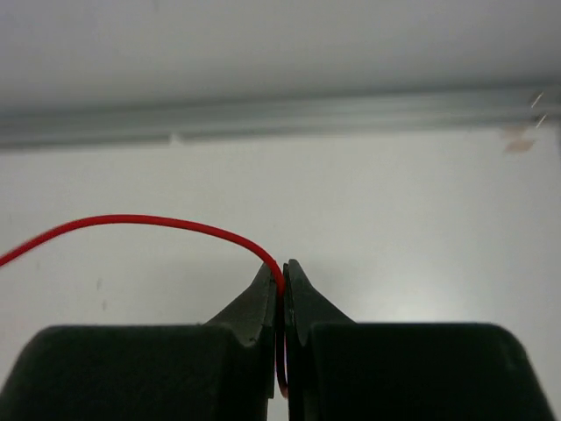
**Question:** Say the depth of point (77,274). Tell me briefly.
**Answer:** Maybe 0.408 m.

**Question:** Tell me the distance from the viewpoint to point (147,198). Tell me briefly.
**Answer:** I'd estimate 0.421 m.

**Question:** How far is point (488,139) from where the picture was taken? Tell me briefly.
**Answer:** It's roughly 0.383 m from the lens.

**Question:** How far is point (455,134) from me, looking through this camera? Tell me briefly.
**Answer:** 0.389 m or so.

**Question:** From this vantage point, how far off is point (442,173)? Tell me briefly.
**Answer:** Point (442,173) sits about 0.378 m away.

**Question:** Give me the direct distance from point (488,139) to point (442,173). Tell me briefly.
**Answer:** About 0.069 m apart.

**Question:** Estimate depth: point (333,166). Tell me briefly.
**Answer:** Around 0.397 m.

